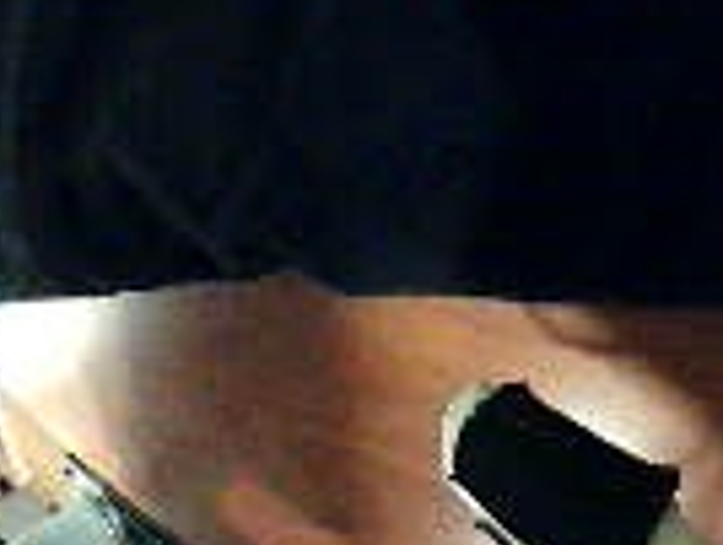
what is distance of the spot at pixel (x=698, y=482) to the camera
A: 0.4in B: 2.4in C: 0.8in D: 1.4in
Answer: B
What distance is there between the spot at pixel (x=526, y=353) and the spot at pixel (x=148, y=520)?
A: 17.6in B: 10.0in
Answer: A
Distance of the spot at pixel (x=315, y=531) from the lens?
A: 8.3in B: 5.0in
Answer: B
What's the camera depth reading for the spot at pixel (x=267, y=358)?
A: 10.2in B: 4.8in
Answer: B
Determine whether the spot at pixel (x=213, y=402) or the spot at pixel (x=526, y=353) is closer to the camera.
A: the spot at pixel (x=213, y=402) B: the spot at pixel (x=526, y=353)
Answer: B
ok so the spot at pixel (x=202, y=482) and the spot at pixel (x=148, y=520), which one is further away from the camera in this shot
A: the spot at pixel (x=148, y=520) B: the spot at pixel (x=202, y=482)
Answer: A
